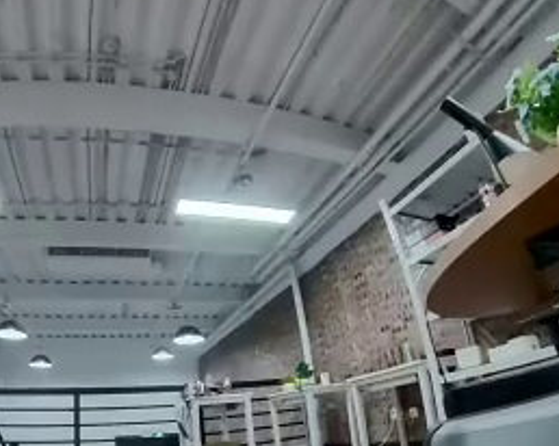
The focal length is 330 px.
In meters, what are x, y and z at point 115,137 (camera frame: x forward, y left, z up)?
(2.761, 1.417, 0.841)

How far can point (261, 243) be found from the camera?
454.4 cm

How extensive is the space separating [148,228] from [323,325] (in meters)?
2.535

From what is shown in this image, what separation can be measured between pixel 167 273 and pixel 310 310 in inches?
89.65

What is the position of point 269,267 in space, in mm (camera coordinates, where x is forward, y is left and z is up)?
(4892, 132, -647)

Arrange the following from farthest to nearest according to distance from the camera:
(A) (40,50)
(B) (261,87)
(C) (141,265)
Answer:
(C) (141,265)
(B) (261,87)
(A) (40,50)

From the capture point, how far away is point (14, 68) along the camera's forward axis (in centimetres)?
192.4

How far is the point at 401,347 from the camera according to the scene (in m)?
3.037

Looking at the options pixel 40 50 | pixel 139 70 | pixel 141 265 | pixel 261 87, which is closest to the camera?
pixel 40 50

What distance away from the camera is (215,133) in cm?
265.7

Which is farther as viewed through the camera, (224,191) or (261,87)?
(224,191)

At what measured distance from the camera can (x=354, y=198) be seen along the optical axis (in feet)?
12.849

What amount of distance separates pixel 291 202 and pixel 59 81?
2826mm

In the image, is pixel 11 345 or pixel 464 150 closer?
pixel 464 150

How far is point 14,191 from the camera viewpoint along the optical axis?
2.809m

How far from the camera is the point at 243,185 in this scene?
292.8cm

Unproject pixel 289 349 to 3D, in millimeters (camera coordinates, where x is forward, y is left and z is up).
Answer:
(4590, -201, -1815)

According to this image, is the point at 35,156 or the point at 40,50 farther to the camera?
the point at 35,156

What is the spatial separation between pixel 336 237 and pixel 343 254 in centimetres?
24.6

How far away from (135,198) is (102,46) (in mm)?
1784

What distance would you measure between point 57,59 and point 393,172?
3.116 m

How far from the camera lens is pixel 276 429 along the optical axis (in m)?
3.147

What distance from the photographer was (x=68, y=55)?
203.5 centimetres
